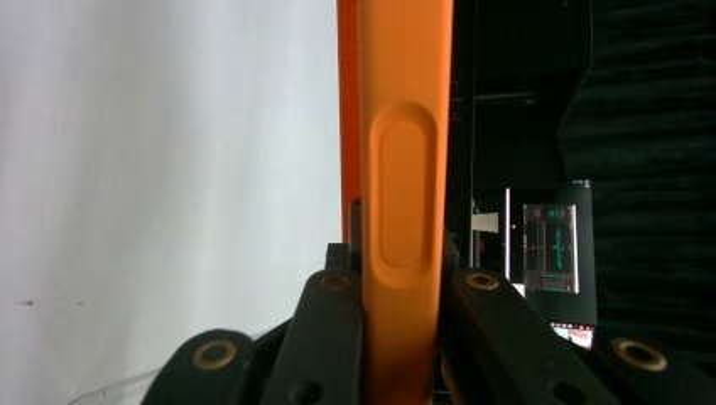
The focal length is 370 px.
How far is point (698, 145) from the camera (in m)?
1.761
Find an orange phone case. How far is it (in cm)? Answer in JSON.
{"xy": [404, 27], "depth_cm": 4.9}
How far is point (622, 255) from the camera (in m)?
1.802
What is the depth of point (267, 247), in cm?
27.4
